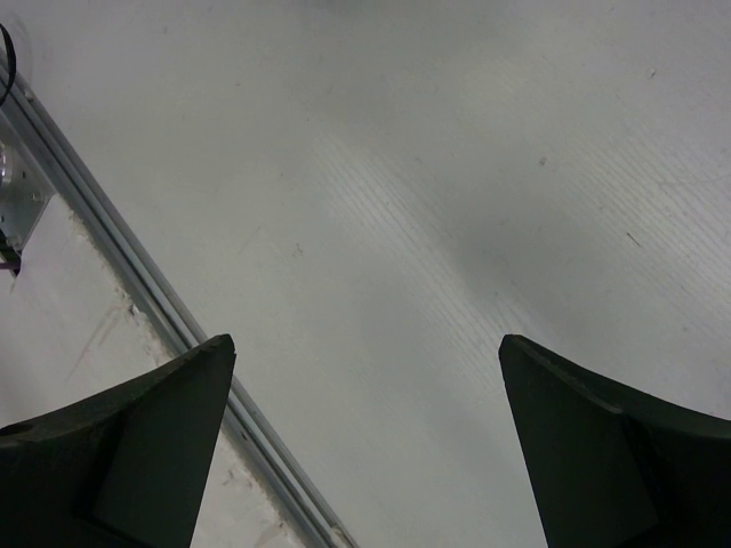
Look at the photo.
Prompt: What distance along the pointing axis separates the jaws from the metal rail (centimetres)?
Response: 1.5

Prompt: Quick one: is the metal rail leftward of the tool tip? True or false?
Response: true

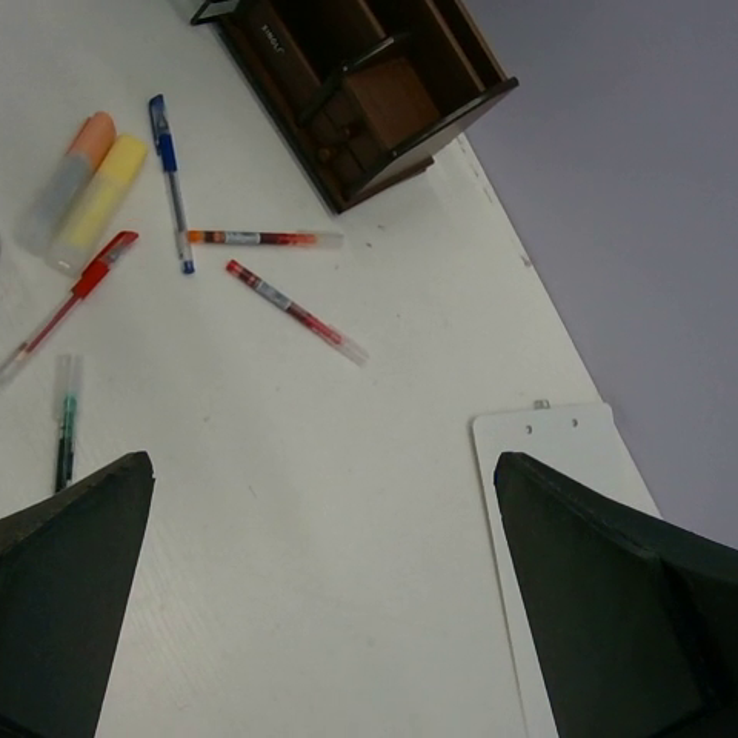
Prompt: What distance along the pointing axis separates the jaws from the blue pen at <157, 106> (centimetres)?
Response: 39.0

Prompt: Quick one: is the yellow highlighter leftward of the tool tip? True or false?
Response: true

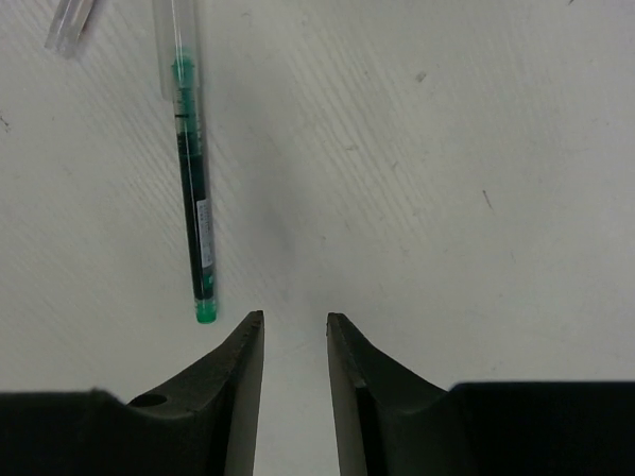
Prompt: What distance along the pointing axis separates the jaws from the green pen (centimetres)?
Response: 8.8

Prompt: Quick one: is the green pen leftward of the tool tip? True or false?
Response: true

